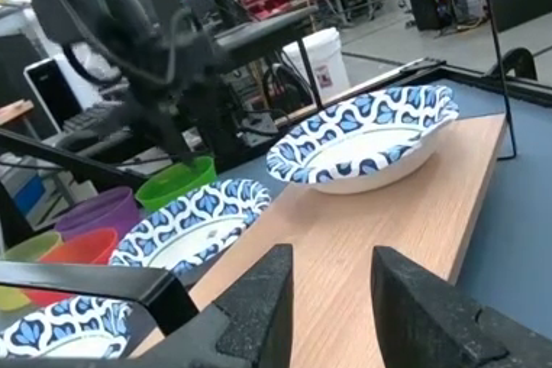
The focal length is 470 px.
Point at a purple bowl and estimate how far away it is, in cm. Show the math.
Location: (107, 210)
Edges: (62, 238), (135, 204)
Apparent size = √((135 - 62)² + (238 - 204)²) = 81 px
Physical size ≈ 11.4 cm
Depth = focal length × physical size / apparent size = 470 × 11.4 / 81 = 66.1 cm
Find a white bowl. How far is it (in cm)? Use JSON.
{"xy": [365, 141], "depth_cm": 51.3}
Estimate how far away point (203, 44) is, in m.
0.526
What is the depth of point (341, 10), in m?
5.883
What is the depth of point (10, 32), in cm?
461.7
